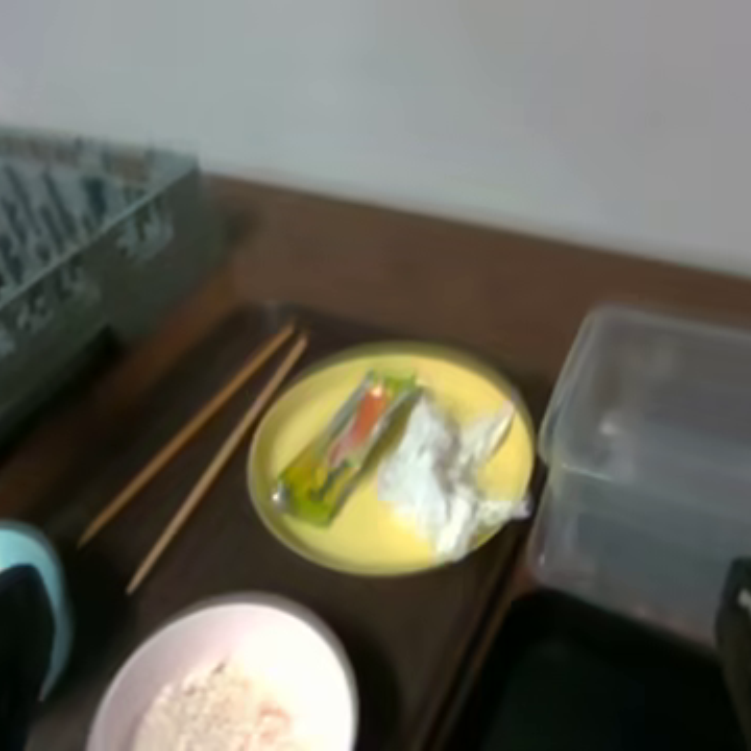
Looking at the image, how far left or right of the fingertips is the round yellow plate @ x=366, y=545 (cm)? left by 0.5cm
How far must the jaws travel forward to reach the level of the round yellow plate @ x=366, y=545 (cm)? 25.8cm
